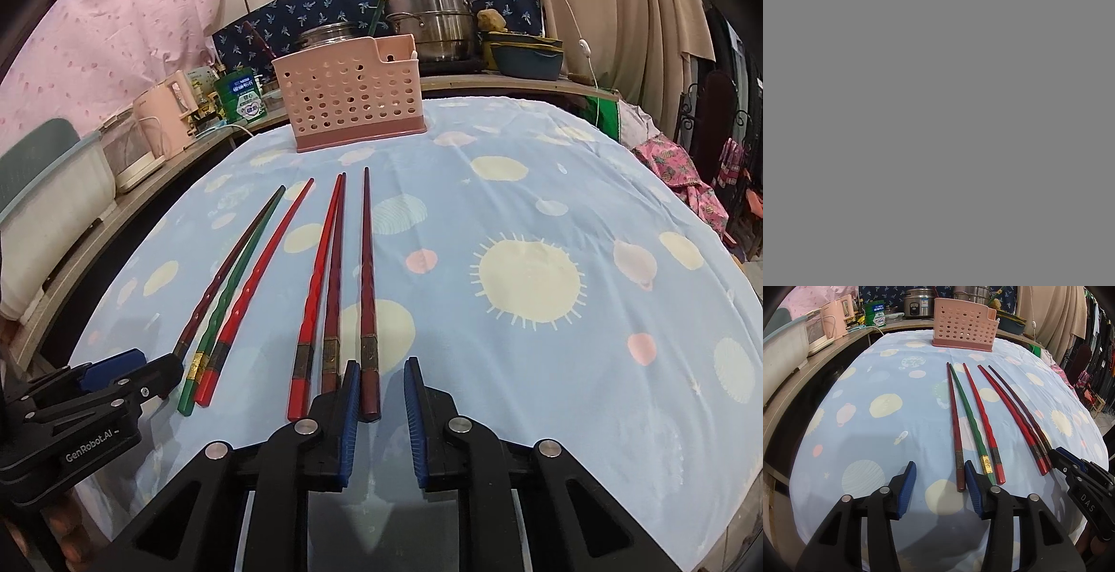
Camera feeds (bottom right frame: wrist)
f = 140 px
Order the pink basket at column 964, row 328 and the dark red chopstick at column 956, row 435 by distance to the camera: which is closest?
dark red chopstick

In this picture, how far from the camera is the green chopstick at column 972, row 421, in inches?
6.2

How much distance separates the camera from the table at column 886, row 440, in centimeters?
13.8

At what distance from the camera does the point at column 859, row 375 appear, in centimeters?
22.2

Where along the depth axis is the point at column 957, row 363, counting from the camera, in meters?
0.253

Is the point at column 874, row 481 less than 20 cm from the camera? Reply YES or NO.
YES

